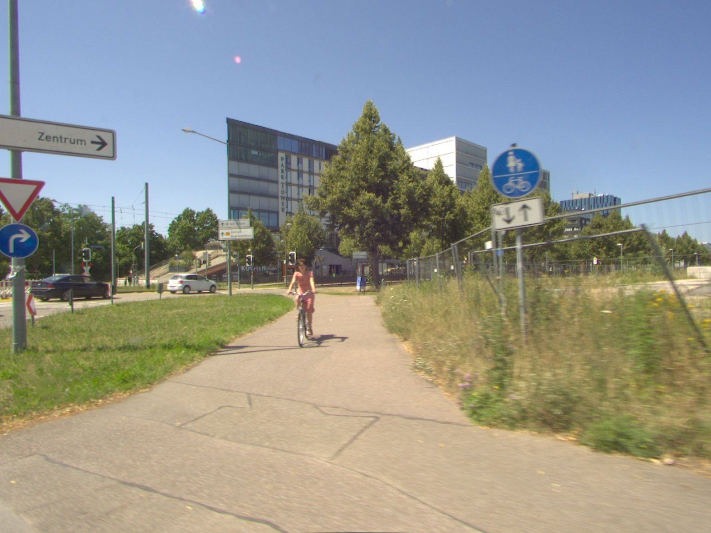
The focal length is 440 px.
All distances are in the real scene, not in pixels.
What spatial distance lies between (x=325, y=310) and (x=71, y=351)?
1043 cm

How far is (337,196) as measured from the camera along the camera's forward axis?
32873mm

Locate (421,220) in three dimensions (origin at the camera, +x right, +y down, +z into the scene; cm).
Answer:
(555, -371, 3645)

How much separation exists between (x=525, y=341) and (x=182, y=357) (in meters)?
5.96

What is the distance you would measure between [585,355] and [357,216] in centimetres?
2941

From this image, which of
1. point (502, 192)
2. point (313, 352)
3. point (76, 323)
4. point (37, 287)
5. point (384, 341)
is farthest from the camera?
point (37, 287)

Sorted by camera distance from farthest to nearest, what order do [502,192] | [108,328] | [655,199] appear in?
[108,328]
[502,192]
[655,199]

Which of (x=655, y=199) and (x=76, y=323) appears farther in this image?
(x=76, y=323)

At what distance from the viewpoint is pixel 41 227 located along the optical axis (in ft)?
181

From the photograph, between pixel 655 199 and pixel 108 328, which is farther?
pixel 108 328

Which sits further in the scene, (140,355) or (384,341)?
(384,341)

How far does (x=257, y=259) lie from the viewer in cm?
6931

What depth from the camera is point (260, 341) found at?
964 centimetres

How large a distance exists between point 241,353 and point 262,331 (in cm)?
347

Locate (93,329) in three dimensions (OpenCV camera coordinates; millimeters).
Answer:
(-6308, 1454, 10486)

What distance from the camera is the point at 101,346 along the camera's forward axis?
826 centimetres

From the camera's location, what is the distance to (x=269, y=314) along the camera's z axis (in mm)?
15483

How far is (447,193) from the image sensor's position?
43475 mm

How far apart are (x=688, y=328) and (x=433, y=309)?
4826 millimetres

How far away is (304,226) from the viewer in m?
72.8

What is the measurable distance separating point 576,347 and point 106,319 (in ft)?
43.5

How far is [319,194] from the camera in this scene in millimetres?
34108

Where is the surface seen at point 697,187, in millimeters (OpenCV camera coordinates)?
(2655, -590, 3404)
